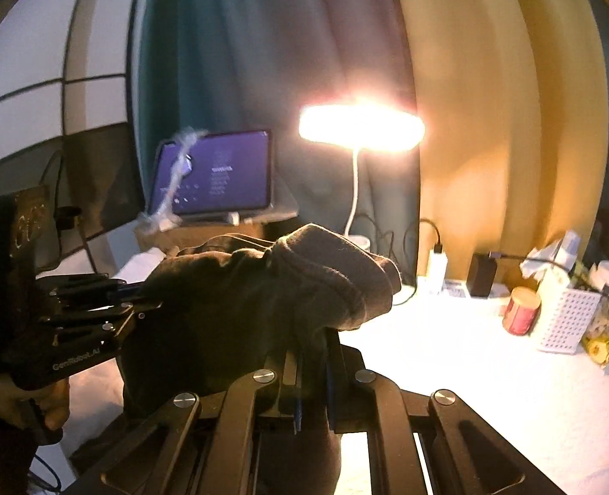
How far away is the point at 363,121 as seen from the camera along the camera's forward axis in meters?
0.271

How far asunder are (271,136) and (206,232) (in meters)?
0.213

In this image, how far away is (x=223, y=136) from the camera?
455 mm

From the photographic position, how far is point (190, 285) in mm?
150

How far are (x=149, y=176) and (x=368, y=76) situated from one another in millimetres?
481

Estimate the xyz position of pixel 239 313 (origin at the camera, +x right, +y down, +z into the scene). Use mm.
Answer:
(-36, 36, 136)

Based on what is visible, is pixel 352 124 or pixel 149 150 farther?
pixel 149 150

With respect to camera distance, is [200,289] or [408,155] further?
[408,155]

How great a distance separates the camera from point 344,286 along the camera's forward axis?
4.38 inches

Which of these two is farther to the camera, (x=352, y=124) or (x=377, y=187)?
(x=377, y=187)

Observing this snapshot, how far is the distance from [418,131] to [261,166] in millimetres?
274

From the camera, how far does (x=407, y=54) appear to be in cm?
29.0

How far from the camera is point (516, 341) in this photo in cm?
28.3

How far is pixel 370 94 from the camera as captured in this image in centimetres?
33.6

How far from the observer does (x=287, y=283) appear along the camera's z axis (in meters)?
0.124

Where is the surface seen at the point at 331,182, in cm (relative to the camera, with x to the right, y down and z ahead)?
(4.8, -11.6, 45.0)

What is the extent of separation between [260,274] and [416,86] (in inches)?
14.21

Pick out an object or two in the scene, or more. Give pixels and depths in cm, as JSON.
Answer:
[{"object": "cloth", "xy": [252, 302], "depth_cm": 13.4}, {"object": "tablet", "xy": [216, 180], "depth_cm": 43.6}, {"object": "lamp", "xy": [361, 125], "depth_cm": 27.4}, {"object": "white table", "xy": [462, 373], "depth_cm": 26.1}]
